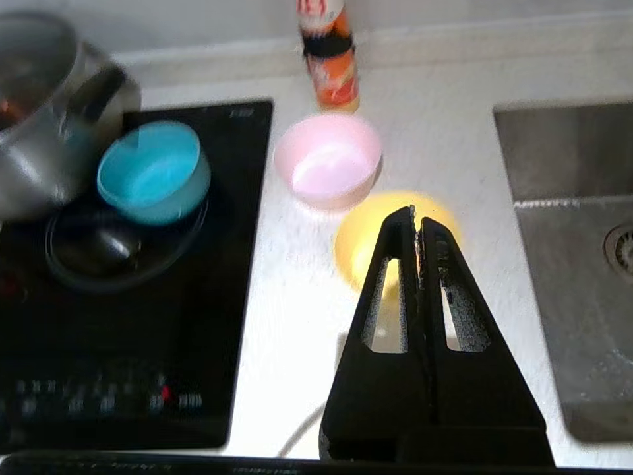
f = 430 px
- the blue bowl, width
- 117 mm
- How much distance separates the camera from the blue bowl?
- 505 mm
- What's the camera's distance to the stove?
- 427 mm
